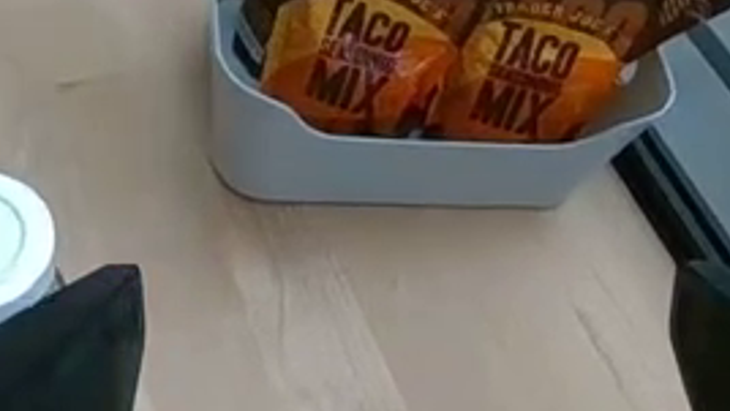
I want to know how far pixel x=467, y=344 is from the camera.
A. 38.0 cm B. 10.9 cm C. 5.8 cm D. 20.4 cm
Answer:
A
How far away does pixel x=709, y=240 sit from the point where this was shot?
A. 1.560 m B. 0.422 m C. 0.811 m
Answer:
B
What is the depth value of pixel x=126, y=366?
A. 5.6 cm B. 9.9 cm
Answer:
B
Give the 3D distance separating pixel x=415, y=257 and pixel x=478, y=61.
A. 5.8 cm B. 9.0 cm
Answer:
B
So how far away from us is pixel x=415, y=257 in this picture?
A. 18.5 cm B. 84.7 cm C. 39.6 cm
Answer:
C
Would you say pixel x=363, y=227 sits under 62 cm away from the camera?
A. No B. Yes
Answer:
B
